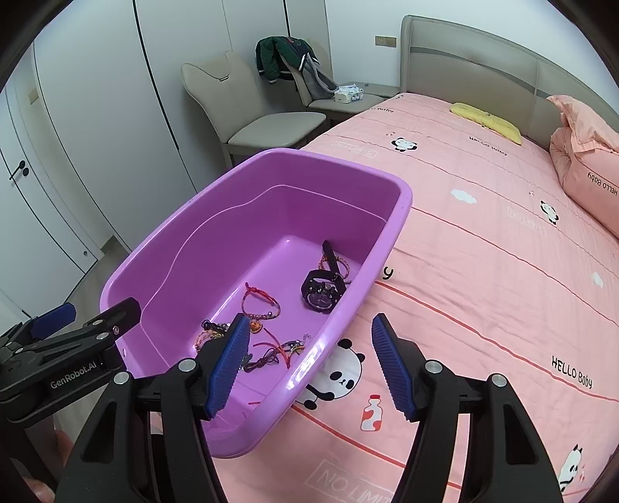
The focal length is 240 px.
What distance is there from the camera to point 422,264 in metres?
0.414

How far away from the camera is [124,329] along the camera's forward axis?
0.362 feet

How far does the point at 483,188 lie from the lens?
558 millimetres

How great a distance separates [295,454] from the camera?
243 mm

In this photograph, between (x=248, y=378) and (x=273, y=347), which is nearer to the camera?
(x=248, y=378)

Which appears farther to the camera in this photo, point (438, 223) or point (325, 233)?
point (438, 223)

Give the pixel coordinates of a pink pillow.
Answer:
(588, 170)

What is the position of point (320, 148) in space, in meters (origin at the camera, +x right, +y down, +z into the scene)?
(0.031, -0.381, 0.720)

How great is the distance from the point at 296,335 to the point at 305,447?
0.174 meters

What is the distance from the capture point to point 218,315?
383 mm

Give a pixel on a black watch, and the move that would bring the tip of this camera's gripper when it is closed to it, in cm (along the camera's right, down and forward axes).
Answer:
(321, 292), offset (1.4, 0.5, 21.8)

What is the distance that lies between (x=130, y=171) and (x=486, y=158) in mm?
1570

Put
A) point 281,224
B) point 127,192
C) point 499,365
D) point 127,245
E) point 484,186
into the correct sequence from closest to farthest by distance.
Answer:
point 499,365 < point 281,224 < point 484,186 < point 127,192 < point 127,245

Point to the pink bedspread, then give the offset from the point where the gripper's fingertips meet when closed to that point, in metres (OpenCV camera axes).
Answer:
(484, 271), offset (0.352, -0.022, 0.263)

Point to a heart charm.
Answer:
[256, 326]

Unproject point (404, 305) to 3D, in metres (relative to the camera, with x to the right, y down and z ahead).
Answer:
(0.153, 0.068, 0.368)

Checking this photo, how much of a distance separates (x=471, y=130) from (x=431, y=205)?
810 mm

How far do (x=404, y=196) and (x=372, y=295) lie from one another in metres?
0.185

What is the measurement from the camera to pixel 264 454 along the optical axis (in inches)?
9.63

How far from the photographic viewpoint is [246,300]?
399 millimetres

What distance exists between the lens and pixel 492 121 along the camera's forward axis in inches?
34.78

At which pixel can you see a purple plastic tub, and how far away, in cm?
(402, 205), 24.6 cm
